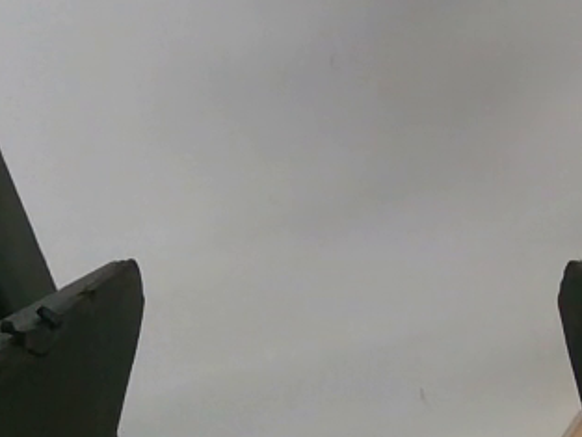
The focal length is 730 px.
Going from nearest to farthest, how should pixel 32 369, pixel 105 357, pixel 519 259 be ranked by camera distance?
pixel 32 369
pixel 105 357
pixel 519 259

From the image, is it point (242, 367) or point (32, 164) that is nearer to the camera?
point (32, 164)

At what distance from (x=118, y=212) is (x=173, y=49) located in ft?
0.277

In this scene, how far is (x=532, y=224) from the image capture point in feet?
1.204

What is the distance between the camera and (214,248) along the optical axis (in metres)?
0.368

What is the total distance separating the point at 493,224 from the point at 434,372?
0.089 metres

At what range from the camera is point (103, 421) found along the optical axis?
0.132 metres

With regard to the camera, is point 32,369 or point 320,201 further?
point 320,201

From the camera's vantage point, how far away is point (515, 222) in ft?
1.203

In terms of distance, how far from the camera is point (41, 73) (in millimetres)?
339

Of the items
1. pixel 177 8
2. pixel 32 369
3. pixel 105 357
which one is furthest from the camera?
pixel 177 8

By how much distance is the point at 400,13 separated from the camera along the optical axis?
0.332 metres

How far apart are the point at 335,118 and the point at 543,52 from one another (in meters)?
0.106

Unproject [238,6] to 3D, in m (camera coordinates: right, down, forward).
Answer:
(-0.023, -0.096, 0.330)

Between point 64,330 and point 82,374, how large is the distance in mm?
11

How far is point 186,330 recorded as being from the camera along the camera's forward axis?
0.382 metres

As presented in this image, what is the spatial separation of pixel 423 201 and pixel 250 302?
10.2 cm

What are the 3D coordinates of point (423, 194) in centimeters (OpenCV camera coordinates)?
(6.6, -1.2, 36.1)

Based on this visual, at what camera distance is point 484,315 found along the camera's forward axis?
1.256 feet

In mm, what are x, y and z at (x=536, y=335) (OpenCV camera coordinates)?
(134, 64, 388)

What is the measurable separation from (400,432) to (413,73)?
7.81 inches

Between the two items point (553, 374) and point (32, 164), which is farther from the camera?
point (553, 374)

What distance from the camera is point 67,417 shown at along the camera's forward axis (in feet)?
0.381
